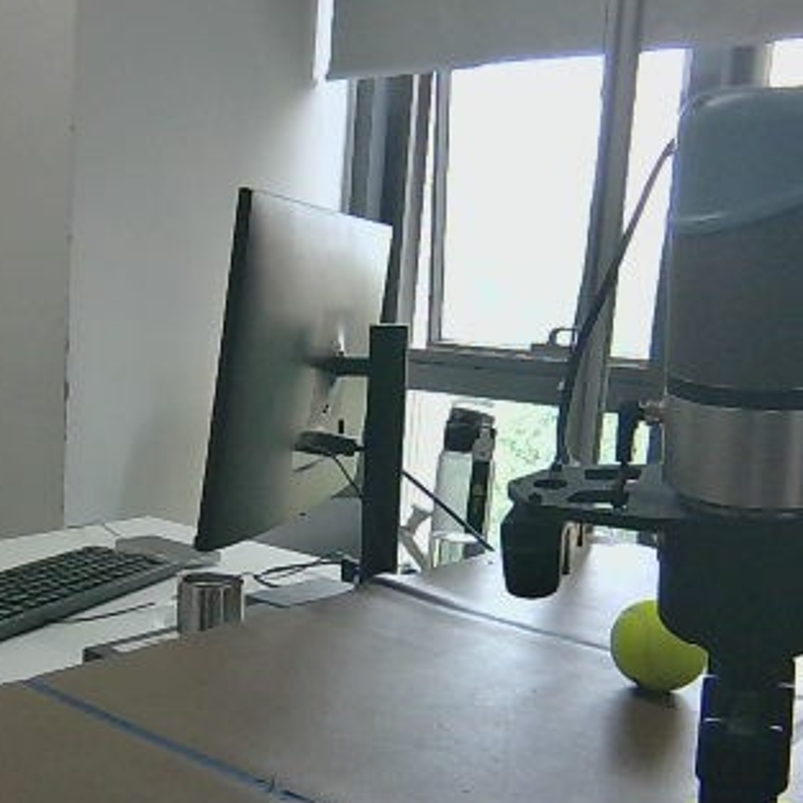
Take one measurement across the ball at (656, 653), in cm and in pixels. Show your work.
Real span ~ 6.5 cm
Endpoints: (618, 615), (687, 684)
Apparent span = sqrt((687 - 618)**2 + (684 - 615)**2) = 98 px
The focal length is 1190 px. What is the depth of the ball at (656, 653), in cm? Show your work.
Depth = focal length * real span / apparent span = 1190 * 6.5 / 98 = 78.9 cm
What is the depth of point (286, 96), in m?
2.744
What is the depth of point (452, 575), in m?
1.152
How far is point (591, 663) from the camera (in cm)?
90.4
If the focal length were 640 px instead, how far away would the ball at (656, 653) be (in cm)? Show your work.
Depth = focal length * real span / apparent span = 640 * 6.5 / 98 = 42.4 cm
